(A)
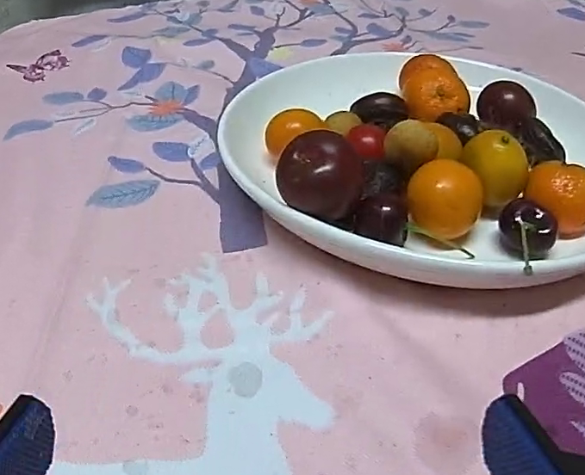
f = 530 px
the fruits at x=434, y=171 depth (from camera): 239 millimeters
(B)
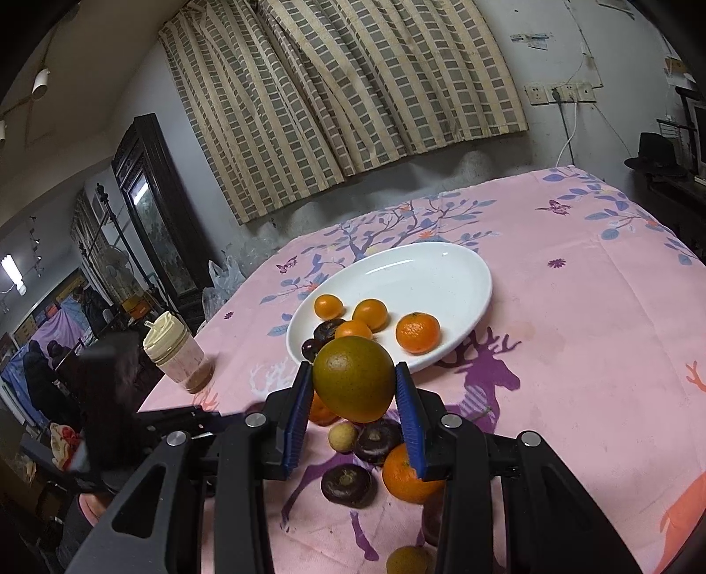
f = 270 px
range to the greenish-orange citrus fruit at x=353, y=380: 110 millimeters
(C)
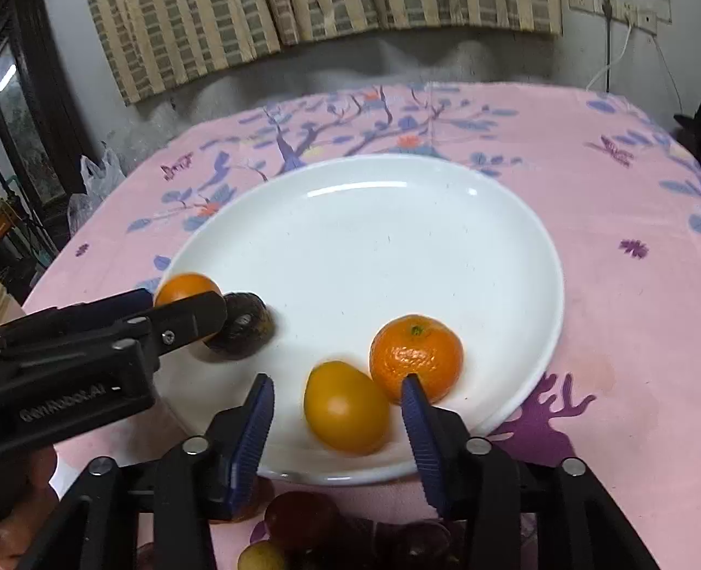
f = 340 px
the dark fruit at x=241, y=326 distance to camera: 178 millimeters
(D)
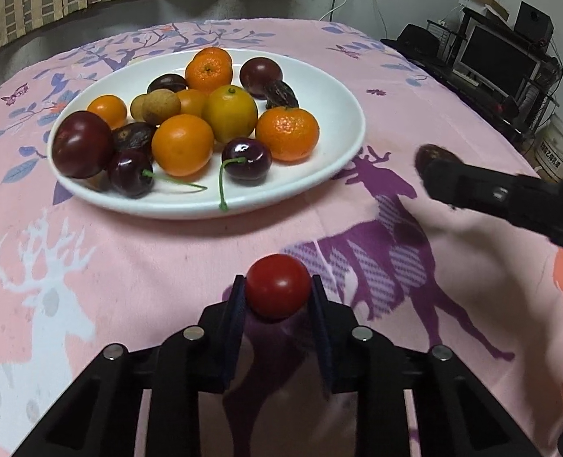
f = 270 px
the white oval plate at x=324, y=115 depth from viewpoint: 219 millimeters
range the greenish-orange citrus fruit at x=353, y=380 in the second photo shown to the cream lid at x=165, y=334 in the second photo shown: 359 millimeters
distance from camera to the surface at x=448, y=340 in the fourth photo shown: 124 millimeters
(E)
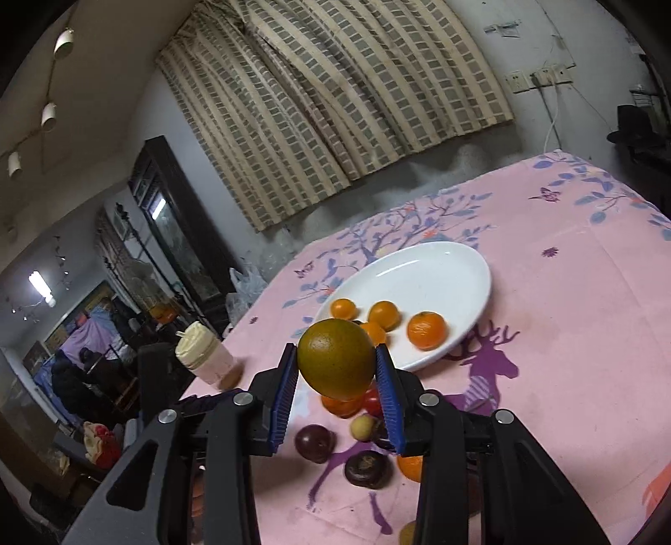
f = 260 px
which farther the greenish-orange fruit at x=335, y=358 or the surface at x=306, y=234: the surface at x=306, y=234
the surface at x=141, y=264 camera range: 1907 millimeters
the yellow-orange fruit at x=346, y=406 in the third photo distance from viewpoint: 125 millimeters
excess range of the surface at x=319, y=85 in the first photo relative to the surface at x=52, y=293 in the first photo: 137 millimeters
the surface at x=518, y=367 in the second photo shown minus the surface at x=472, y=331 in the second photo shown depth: -60 millimeters
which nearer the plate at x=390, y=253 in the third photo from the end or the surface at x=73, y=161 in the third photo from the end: the plate at x=390, y=253 in the third photo from the end
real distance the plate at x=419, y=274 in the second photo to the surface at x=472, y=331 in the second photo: 137 millimeters
